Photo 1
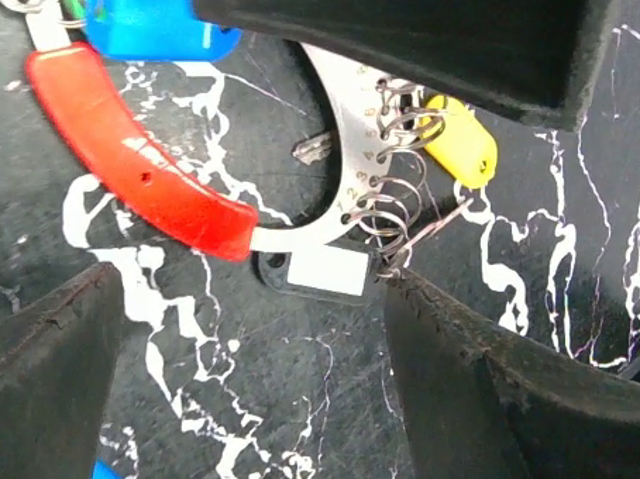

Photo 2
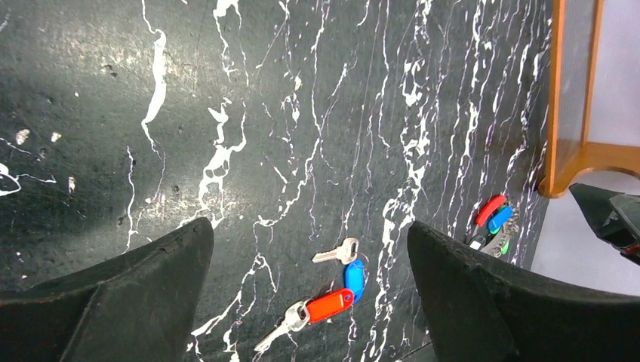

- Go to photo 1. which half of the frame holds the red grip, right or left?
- left
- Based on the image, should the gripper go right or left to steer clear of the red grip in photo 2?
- left
